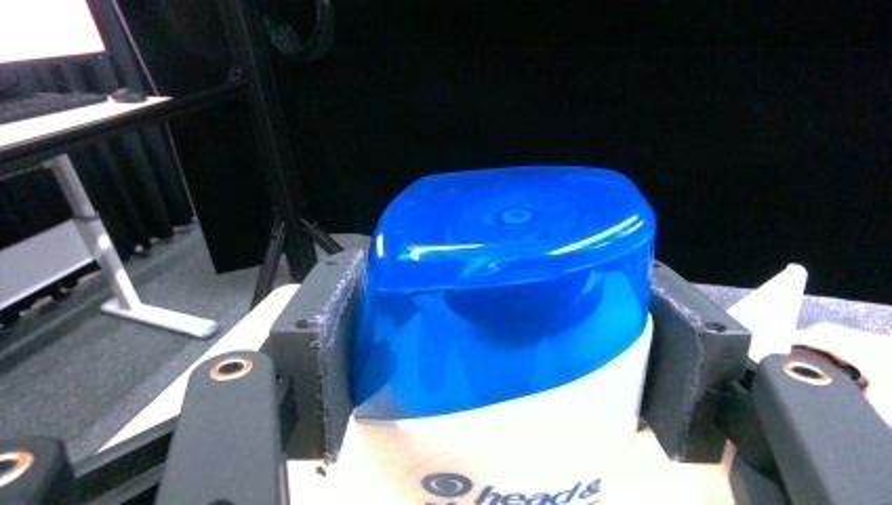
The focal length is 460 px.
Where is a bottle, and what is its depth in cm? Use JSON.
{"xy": [503, 331], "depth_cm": 6.8}
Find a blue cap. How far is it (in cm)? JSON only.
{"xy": [505, 295], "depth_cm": 6.6}
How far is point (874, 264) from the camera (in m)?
1.102
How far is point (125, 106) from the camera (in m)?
1.157
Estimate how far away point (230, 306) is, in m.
1.673
